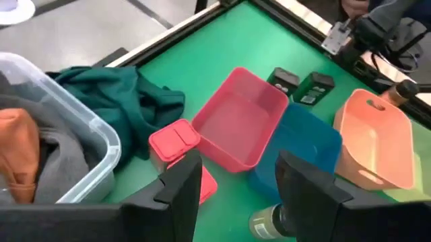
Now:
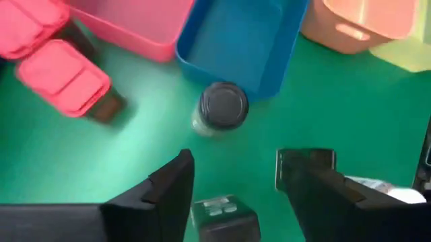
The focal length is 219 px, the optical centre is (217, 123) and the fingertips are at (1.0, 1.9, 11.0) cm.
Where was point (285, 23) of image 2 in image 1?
[322, 162]
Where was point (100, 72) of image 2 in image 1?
[213, 180]
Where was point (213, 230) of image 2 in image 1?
out of view
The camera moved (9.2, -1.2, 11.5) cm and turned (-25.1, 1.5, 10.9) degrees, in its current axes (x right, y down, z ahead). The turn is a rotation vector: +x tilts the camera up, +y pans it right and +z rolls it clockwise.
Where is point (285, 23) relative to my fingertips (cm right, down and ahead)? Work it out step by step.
Match in image 1: (322, 162)
Lens distortion: small
With the camera's turn undone = (322, 162) rotated by (25.1, -1.5, -10.9) degrees = (315, 44)
Disparity in x = 315 − 285 = 30 px
Pixels from centre = 315 − 217 = 98 px
Depth = (focal length × move right − pixels from centre × move ahead) / disparity = (219 × 9.2 − 98 × 11.5) / 30 = (2014.8 − 1127) / 30 = 887.8 / 30 = 29.6 cm
Right of the camera ≈ 9.4 cm
Down from the camera ≈ -13.6 cm
From the fingertips = (right, down, depth) − fingertips = (9.4, -13.6, 29.6) − (1.0, 1.9, 11.0) = (8.4, -15.5, 18.6) cm
Between the fingers? no
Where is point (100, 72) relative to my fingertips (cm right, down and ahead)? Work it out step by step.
Match in image 1: (213, 180)
Lens distortion: small
With the camera's turn undone = (213, 180) rotated by (25.1, -1.5, -10.9) degrees = (209, 83)
Disparity in x = 209 − 100 = 109 px
Pixels from centre = 209 − 217 = -8 px
Depth = (focal length × move right − pixels from centre × move ahead) / disparity = (219 × 9.2 − (-8) × 11.5) / 109 = (2014.8 − (-92)) / 109 = 2106.8 / 109 = 19.3 cm
Right of the camera ≈ -10.5 cm
Down from the camera ≈ -4.5 cm
From the fingertips = (right, down, depth) − fingertips = (-10.5, -4.5, 19.3) − (1.0, 1.9, 11.0) = (-11.5, -6.4, 8.3) cm
Between the fingers? no
